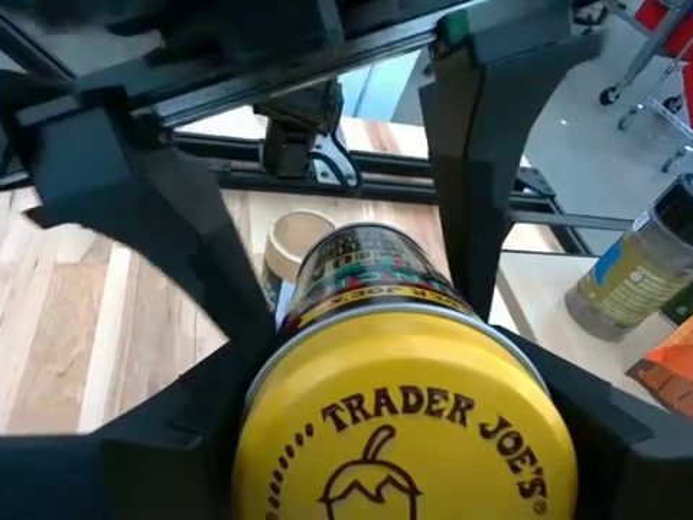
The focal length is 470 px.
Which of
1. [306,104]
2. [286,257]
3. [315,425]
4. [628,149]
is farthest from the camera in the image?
[628,149]

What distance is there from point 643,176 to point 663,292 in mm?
2730

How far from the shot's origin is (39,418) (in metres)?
0.320

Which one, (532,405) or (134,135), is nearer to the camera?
(532,405)

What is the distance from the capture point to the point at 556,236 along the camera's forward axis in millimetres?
633

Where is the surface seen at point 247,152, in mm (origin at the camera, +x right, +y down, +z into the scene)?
(-119, -129, 559)

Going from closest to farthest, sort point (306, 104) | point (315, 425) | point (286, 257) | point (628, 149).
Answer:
point (315, 425)
point (286, 257)
point (306, 104)
point (628, 149)

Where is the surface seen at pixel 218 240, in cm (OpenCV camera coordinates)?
(-3.4, -0.5, 12.5)

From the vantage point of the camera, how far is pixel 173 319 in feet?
1.315

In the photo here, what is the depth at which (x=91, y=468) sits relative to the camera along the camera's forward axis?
0.036 metres

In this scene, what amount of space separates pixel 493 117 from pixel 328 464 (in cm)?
8.2

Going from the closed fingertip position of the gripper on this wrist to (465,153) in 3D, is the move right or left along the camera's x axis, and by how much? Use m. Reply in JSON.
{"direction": "right", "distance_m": 0.021}

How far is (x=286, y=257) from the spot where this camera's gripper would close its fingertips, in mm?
232

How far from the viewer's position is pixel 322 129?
49.4 centimetres

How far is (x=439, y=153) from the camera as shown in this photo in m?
0.134

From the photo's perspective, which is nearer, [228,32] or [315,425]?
[315,425]

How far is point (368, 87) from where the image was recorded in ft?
6.032

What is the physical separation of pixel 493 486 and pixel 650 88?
363.7 cm

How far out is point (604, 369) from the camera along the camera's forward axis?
0.289m

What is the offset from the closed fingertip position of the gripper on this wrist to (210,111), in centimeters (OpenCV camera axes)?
(-4.2, -5.6, 0.6)

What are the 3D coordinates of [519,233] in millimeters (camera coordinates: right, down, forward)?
(226, -35, 617)

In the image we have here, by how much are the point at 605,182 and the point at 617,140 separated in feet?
1.871

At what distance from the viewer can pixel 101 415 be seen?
333 millimetres

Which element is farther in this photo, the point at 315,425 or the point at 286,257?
the point at 286,257

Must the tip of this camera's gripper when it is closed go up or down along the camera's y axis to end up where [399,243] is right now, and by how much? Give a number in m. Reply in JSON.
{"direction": "up", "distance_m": 0.024}

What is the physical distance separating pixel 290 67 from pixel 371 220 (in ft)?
1.476
